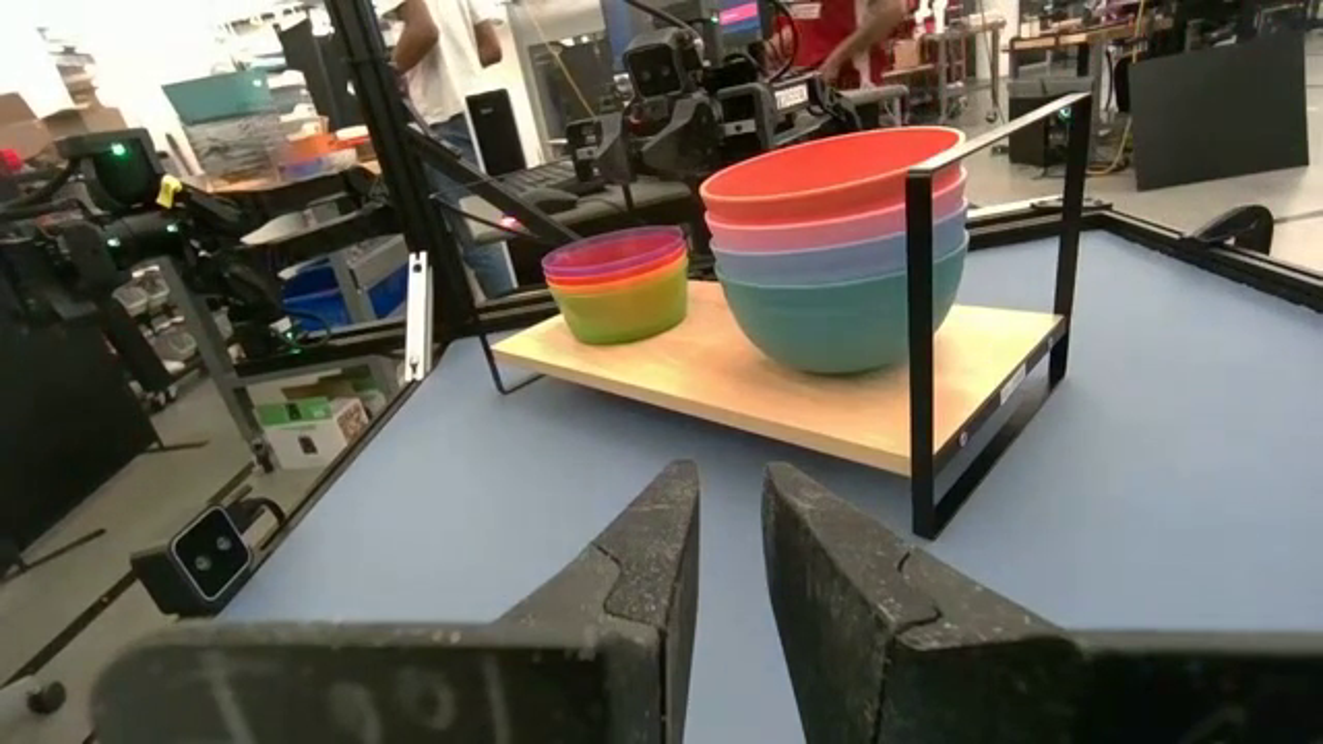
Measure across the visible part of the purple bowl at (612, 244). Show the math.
Actual size: about 12.2 cm
Edge pixels: (542, 266), (684, 238)
Apparent size = sqrt((684 - 542)^2 + (266 - 238)^2) = 145 px
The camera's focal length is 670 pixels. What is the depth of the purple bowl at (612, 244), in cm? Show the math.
Distance = focal length * actual size / apparent size = 670 * 12.2 / 145 = 56.4 cm
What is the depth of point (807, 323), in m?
0.358
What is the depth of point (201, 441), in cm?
309.9
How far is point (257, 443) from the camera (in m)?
2.584
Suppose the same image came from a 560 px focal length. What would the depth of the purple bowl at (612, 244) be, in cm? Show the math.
Distance = focal length * actual size / apparent size = 560 * 12.2 / 145 = 47.1 cm
